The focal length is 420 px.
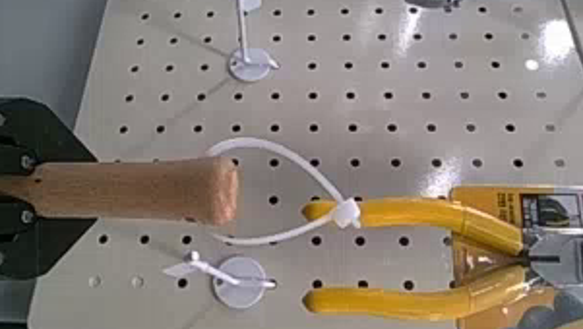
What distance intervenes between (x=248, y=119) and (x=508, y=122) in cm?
19.3

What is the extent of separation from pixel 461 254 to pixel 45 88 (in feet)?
1.23

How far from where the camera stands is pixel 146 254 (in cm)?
27.2

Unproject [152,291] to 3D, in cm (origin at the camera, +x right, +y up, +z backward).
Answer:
(-9.0, -8.2, -26.1)

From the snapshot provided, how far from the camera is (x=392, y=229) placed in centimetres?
28.2

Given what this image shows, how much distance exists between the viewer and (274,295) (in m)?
0.26

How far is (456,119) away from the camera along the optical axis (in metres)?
0.32

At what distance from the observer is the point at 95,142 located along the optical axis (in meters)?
0.31

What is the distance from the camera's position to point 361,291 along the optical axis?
0.591 feet

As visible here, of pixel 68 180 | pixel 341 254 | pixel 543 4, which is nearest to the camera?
pixel 68 180

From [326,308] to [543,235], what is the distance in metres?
0.10

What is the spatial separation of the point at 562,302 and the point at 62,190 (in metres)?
0.21

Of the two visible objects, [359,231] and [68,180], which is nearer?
[68,180]

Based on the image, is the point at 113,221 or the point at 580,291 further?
the point at 113,221

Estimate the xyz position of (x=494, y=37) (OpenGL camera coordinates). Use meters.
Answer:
(0.165, 0.103, -0.356)

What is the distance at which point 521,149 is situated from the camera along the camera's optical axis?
31.0cm

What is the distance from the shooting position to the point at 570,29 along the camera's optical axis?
36.1 cm

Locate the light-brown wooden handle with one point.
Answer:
(128, 192)
